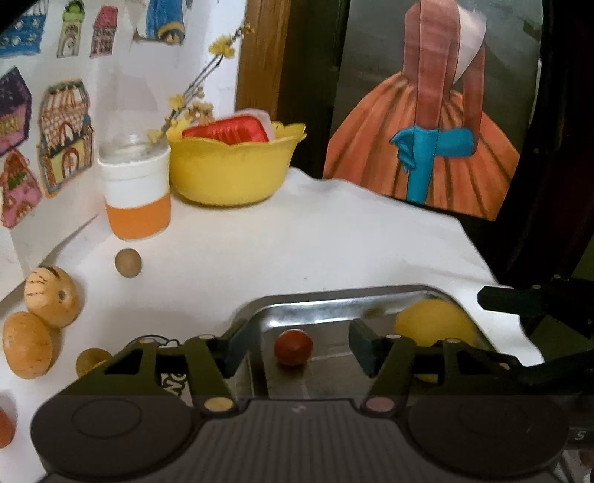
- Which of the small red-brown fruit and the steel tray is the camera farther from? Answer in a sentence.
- That would be the steel tray.
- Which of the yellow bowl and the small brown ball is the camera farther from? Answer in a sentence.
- That would be the yellow bowl.
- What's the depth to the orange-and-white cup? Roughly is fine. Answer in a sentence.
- It's about 24 cm away.
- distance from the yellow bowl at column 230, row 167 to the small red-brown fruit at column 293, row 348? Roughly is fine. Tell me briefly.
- Approximately 21 cm.
